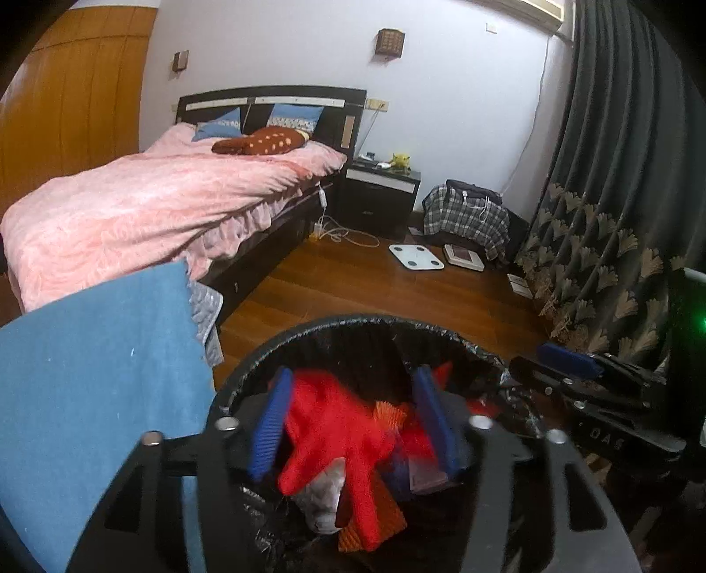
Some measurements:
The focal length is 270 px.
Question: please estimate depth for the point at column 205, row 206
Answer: 72.2 cm

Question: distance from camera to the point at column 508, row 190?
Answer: 168.3 cm

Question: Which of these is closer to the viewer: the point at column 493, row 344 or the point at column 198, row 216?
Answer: the point at column 198, row 216

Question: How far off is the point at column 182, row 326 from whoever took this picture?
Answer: 30.3 cm

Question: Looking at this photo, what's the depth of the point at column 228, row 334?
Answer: 93.1 cm

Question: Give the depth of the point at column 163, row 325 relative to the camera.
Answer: 29.1 cm

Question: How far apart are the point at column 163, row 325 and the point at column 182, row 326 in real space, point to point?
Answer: 3.0 cm

